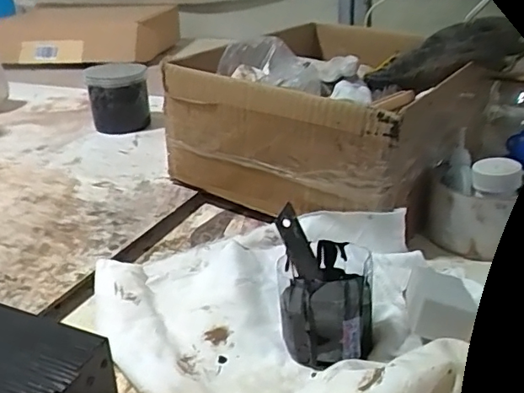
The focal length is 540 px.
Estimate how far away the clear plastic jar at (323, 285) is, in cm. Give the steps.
Edges: (291, 204), (298, 363)
Actual span: about 10.0 cm
Span in the image = sqrt((298 - 291)^2 + (363 - 204)^2) = 159 px
Distance from the camera = focal length * actual span / span in the image = 540 * 10.0 / 159 = 34.0 cm
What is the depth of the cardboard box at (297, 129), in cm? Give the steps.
Edges: (164, 111), (488, 99)
Actual span: about 34.4 cm
Span in the image = sqrt((488 - 164)^2 + (111 - 99)^2) = 324 px
Distance from the camera = focal length * actual span / span in the image = 540 * 34.4 / 324 = 57.3 cm
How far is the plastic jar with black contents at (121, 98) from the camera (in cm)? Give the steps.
Edges: (117, 63), (117, 134)
Actual span: about 9.4 cm
Span in the image = 134 - 63 = 71 px
Distance from the camera = focal length * actual span / span in the image = 540 * 9.4 / 71 = 71.5 cm
